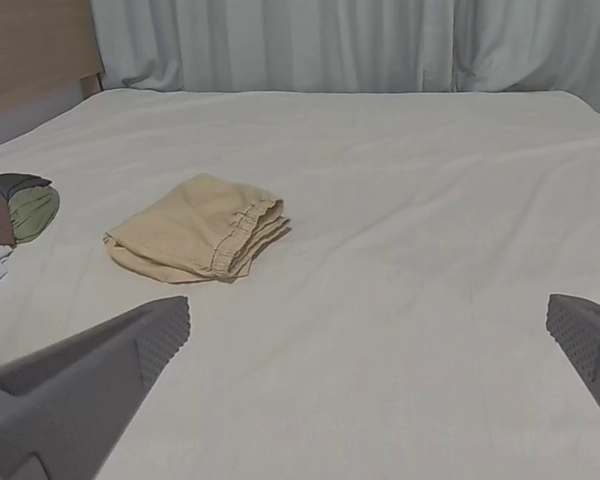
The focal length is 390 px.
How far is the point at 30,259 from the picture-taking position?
2.081ft

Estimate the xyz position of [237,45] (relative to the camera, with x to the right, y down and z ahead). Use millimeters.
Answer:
(-262, -717, 1361)

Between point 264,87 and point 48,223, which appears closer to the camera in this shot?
point 48,223

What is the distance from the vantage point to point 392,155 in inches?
34.55

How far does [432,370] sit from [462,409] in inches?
2.13

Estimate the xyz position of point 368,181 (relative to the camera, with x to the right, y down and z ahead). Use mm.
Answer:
(138, -115, 776)

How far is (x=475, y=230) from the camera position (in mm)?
602

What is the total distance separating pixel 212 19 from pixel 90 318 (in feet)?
4.130

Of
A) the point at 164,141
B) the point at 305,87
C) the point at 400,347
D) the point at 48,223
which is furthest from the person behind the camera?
the point at 305,87

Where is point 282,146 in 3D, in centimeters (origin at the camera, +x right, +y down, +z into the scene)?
(-4.6, -22.8, 96.2)

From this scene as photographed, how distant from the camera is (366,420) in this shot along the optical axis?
0.386 meters

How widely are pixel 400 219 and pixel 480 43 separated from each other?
968mm

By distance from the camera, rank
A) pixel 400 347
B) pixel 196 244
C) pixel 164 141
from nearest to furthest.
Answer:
1. pixel 400 347
2. pixel 196 244
3. pixel 164 141

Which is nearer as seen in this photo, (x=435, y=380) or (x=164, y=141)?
(x=435, y=380)

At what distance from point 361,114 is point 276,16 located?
1.762 feet

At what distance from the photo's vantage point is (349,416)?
1.285 feet

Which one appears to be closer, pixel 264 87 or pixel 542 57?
pixel 542 57

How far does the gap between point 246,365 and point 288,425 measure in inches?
3.54

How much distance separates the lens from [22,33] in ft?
3.596

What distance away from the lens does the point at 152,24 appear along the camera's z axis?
1.366m

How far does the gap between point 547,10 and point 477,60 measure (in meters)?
0.323

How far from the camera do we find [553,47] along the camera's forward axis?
1092mm

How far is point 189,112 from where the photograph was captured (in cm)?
124.5
